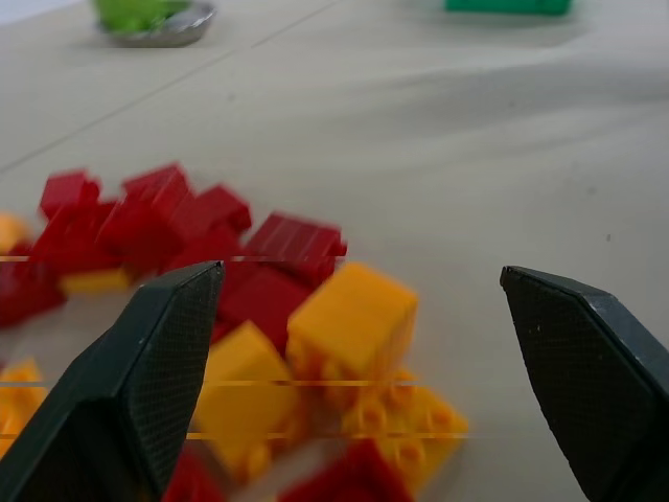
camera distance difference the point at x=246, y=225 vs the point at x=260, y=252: 0.035 m
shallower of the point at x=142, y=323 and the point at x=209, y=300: the point at x=142, y=323
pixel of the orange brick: x=349, y=318
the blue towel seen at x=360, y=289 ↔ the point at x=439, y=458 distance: no blue towel in this image
